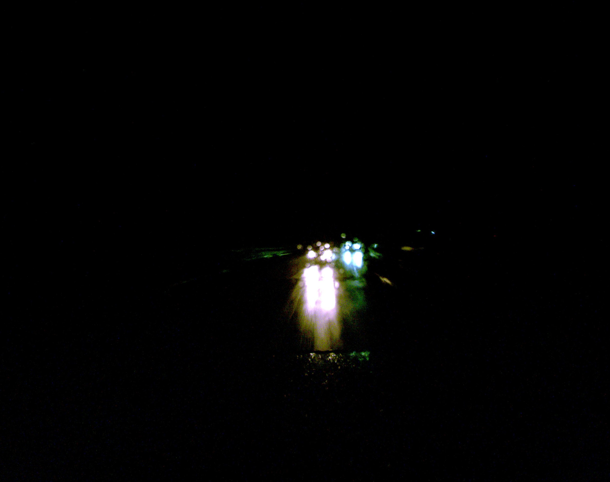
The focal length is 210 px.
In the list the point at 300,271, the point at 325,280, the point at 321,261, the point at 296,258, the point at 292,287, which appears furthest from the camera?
the point at 296,258

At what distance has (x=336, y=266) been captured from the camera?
14.3 metres

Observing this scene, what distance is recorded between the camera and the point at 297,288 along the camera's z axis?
7753 mm

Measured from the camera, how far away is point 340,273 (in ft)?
37.4

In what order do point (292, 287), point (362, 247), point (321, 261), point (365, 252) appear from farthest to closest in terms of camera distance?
point (362, 247)
point (365, 252)
point (321, 261)
point (292, 287)

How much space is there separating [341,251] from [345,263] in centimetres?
1130

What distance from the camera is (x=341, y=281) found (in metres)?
9.34

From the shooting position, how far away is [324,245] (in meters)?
16.6

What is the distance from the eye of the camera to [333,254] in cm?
1674

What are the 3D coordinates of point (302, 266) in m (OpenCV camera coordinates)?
(-0.23, 1.53, 14.28)

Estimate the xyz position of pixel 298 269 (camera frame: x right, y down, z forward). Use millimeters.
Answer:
(-459, 1612, 13304)

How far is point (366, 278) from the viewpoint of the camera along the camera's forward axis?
9.61m

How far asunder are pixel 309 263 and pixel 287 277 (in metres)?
5.44

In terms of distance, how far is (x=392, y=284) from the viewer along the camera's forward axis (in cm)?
790

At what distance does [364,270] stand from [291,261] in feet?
26.5

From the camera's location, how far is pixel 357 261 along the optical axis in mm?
16839

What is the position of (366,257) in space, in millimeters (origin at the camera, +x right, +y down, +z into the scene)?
(5282, 1264, 18858)

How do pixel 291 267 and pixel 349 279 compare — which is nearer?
pixel 349 279

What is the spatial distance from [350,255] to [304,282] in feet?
48.1

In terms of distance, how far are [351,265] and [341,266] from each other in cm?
111

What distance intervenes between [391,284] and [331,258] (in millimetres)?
8698

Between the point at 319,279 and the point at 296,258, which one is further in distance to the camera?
the point at 296,258

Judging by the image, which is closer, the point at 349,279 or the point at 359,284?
the point at 359,284
